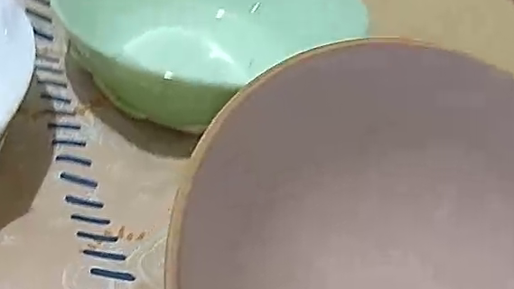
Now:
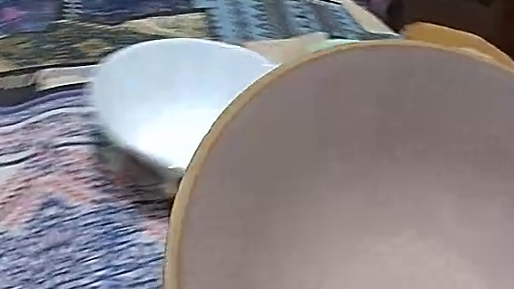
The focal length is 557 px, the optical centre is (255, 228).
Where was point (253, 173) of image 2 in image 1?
moved
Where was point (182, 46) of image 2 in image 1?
out of view
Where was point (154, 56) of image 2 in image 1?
out of view
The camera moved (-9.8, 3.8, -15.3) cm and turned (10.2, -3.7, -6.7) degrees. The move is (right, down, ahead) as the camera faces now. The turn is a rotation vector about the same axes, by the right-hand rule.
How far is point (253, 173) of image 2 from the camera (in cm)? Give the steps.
Same point in image 1: it moved, so can't triangulate
Depth by eye ~ 11.7 cm
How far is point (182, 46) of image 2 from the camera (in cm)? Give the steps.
Same point in image 1: out of view, so can't triangulate
Depth by eye ~ 36.4 cm
